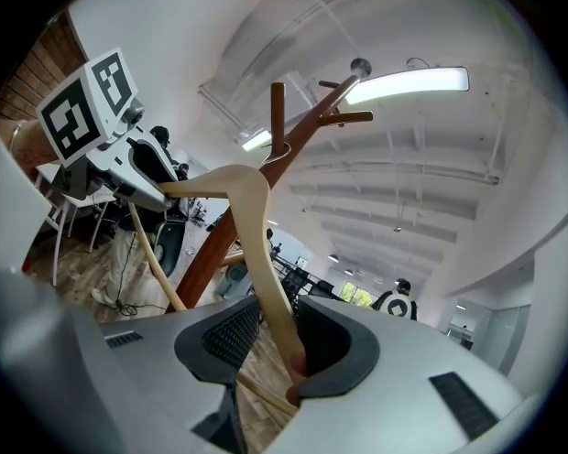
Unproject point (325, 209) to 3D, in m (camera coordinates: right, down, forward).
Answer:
(1.473, -0.631, 4.754)

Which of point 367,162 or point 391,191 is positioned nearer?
point 367,162

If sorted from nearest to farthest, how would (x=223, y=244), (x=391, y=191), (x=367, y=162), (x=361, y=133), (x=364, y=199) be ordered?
(x=223, y=244), (x=361, y=133), (x=367, y=162), (x=391, y=191), (x=364, y=199)

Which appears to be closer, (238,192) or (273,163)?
(238,192)

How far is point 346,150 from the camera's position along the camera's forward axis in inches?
92.67

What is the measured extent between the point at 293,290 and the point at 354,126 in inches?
122.25

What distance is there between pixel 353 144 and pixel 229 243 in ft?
9.32

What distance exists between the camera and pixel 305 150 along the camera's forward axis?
2910mm

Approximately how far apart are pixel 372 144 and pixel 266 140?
6.226 ft

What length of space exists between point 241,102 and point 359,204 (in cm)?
387.0

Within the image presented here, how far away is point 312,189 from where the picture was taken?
4.41 meters

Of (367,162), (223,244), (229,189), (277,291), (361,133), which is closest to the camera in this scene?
(277,291)

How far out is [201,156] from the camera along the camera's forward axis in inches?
138.59

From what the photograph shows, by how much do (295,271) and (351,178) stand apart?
2573 millimetres

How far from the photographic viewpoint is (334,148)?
7.998ft

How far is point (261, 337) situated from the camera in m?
1.66

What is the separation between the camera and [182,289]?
134 mm

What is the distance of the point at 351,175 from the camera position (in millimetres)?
2997

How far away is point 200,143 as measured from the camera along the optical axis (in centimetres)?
323.6

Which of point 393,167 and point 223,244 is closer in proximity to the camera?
point 223,244

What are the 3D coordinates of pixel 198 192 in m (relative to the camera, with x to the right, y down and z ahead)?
(-0.090, -0.036, 0.130)

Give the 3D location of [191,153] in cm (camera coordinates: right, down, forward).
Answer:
(-273.5, -217.0, 333.9)

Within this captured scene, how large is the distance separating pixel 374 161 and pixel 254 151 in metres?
3.21
